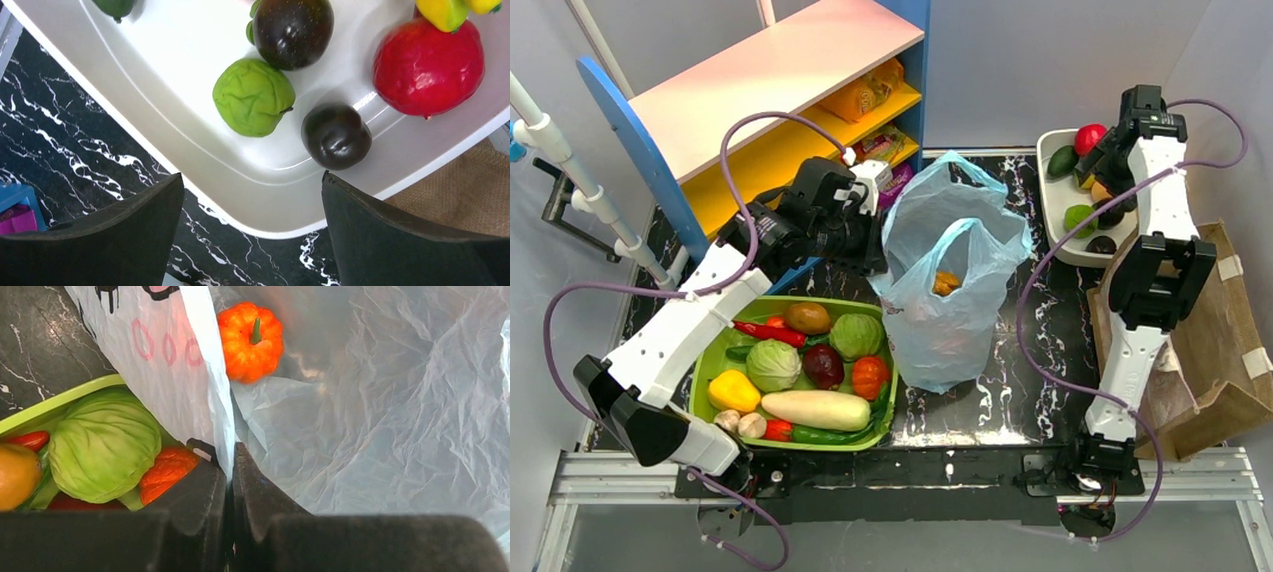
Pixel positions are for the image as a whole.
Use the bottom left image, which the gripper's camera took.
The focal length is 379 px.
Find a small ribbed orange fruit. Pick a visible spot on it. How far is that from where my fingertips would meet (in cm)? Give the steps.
Where the fingertips would meet: pixel (229, 447), depth ≈ 14.9 cm
Small ribbed orange fruit: pixel (249, 341), depth ≈ 37.3 cm
Ahead = object depth - fingertip depth = 37.3 - 14.9 = 22.4 cm
Right of the fingertips ≈ 1.6 cm
Down from the fingertips ≈ -7.9 cm
Total distance = √(ahead² + right² + down²) = √(22.4² + 1.6² + (-7.9)²) = 23.8 cm
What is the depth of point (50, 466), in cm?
31.0
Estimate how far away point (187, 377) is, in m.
0.126
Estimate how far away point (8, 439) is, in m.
0.313
